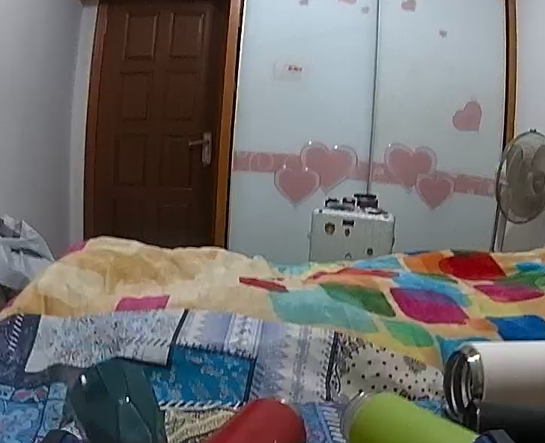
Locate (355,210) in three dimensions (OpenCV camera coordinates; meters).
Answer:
(0.356, -0.052, 1.977)

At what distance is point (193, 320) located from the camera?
658mm

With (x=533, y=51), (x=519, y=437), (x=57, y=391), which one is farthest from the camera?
(x=533, y=51)

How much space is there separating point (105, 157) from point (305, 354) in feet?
8.16

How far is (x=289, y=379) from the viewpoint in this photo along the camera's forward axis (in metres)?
0.61

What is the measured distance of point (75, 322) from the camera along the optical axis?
26.99 inches

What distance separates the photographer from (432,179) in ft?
7.53

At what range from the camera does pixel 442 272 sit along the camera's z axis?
47.38 inches

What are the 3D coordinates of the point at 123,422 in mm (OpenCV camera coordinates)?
(-106, 138, 289)

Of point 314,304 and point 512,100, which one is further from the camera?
point 512,100

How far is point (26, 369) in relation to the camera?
0.61 metres

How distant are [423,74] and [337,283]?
1739 mm

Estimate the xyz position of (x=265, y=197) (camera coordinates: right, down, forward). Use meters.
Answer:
(-0.035, -0.122, 2.284)

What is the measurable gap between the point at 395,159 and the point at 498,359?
199.6cm

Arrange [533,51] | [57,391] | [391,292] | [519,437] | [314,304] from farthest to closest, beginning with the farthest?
[533,51] → [391,292] → [314,304] → [57,391] → [519,437]

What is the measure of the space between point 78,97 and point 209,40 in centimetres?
89.2

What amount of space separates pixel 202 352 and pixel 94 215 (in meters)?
2.46

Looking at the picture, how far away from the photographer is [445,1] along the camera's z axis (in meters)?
2.19

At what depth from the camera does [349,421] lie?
33.6 centimetres

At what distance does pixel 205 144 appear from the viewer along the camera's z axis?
280.3cm

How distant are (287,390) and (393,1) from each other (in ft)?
7.26

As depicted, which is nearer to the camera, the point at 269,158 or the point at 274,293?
the point at 274,293

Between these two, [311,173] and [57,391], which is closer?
[57,391]
